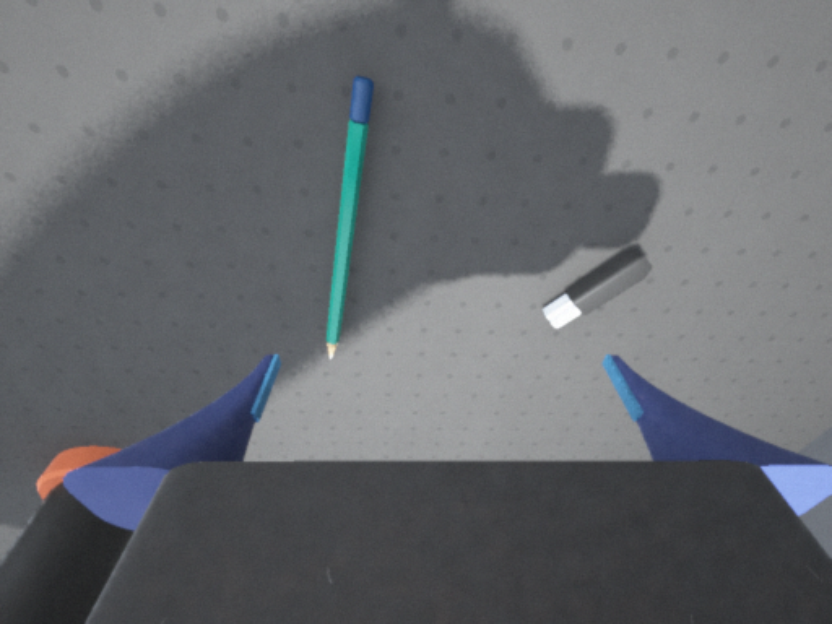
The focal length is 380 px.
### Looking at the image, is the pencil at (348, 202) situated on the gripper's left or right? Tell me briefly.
Looks like left.

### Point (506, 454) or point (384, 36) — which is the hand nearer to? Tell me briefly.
Closest is point (384, 36).

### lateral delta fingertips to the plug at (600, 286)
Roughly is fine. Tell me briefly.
From here, 8 cm to the right.

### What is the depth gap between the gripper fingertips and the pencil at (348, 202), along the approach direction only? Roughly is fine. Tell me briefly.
Around 7 cm forward.

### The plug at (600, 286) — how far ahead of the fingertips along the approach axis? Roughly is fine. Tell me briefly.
Estimated 7 cm.

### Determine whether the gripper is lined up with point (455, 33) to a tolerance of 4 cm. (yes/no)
No

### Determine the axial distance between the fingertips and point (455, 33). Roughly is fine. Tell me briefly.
It's 7 cm.

